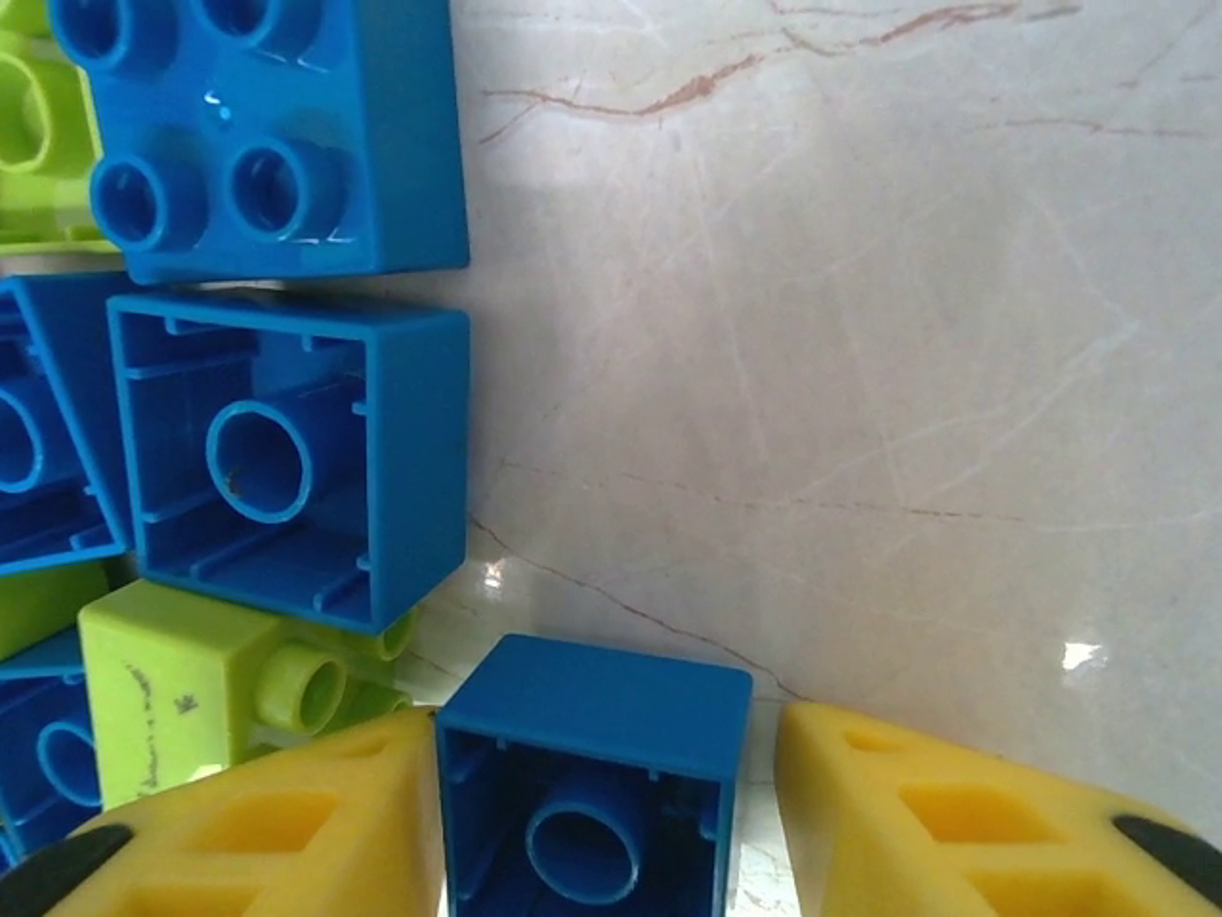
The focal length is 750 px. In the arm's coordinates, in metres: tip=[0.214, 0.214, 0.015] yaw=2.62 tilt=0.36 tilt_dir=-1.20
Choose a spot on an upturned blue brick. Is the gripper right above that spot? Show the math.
Upturned blue brick: pixel (594, 734)
Going straight down, the gripper lands at: (614, 744)
Error right in the picture ≈ 0.001 m
Error up in the picture ≈ 0.010 m
Picture right, in the arm's axes = (cos(yaw), sin(yaw)) = (cos(2.62), sin(2.62)) = (-0.867, 0.498)
Picture up, in the arm's axes = (-sin(yaw), cos(yaw)) = (-0.498, -0.867)
Move = error right · picture right + error up · picture up = 0.001 · (-0.867, 0.498) + 0.010 · (-0.498, -0.867) = (-0.006, -0.008) m
Goal = tip + move = (0.214, 0.214) + (-0.006, -0.008) = (0.208, 0.206) m
Distance to move = √((-0.006)² + (-0.008)²) = 0.010 m
Lined up (within 0.02 m)? 0.010 < 0.02, so yes
